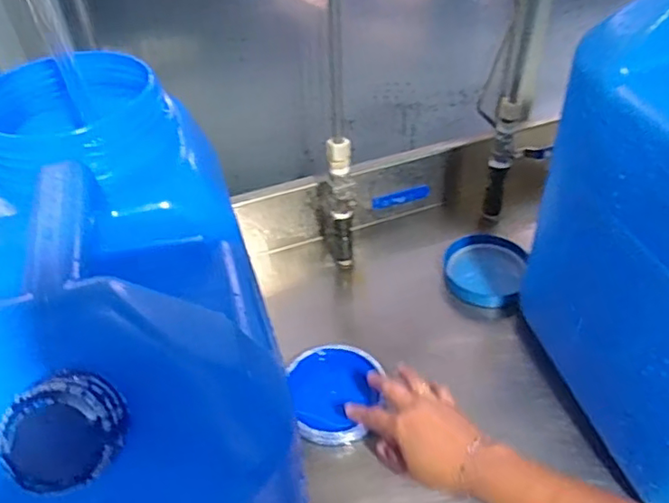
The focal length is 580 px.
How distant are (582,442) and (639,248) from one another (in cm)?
26.5

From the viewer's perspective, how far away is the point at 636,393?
525mm

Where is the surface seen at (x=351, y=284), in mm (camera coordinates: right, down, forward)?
(26, 51, 899)

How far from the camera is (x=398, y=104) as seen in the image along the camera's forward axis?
940 mm

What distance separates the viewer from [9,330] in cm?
22.6

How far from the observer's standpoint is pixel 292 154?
92.8 centimetres

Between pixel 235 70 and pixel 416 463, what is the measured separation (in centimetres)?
58.6

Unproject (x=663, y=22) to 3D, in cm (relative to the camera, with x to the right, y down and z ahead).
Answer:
(26.9, -18.8, 47.9)

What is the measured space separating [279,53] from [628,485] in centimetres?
68.2

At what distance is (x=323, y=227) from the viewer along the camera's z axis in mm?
916

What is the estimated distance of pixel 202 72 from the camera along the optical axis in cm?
83.0

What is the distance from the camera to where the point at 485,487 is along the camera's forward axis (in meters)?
0.478

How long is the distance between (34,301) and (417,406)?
0.399m

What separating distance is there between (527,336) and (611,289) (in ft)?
0.729

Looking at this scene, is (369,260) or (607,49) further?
(369,260)

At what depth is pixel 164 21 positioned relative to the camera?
29.94 inches

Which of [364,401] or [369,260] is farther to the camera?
[369,260]

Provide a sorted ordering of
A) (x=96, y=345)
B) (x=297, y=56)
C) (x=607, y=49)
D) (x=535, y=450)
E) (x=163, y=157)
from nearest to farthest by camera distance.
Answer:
(x=96, y=345) < (x=163, y=157) < (x=607, y=49) < (x=535, y=450) < (x=297, y=56)

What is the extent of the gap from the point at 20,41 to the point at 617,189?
663 mm

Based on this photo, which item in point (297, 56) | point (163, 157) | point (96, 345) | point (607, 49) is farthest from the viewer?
point (297, 56)

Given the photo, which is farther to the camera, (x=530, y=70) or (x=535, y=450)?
(x=530, y=70)

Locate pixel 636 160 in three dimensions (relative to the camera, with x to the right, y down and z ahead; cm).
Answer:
(24.3, -7.3, 47.2)

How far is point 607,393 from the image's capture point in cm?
56.7
